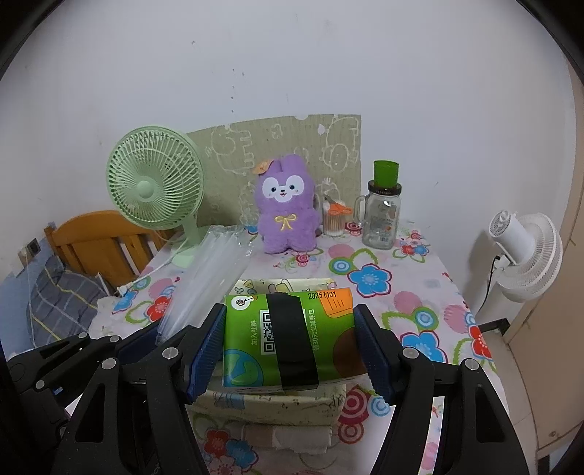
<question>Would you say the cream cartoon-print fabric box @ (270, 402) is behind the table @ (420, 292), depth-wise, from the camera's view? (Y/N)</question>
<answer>N.</answer>
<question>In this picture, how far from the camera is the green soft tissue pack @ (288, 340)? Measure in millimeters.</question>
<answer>104 mm or so.</answer>
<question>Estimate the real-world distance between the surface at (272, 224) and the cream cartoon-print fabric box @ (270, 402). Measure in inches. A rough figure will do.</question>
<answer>Roughly 15 in in a straight line.</answer>
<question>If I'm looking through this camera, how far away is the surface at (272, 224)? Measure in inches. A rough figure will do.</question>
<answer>The surface at (272, 224) sits about 19 in away.</answer>
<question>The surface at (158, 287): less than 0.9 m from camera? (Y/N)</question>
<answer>Y.</answer>
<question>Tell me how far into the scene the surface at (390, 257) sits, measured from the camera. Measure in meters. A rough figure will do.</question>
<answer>Roughly 0.45 m from the viewpoint.</answer>
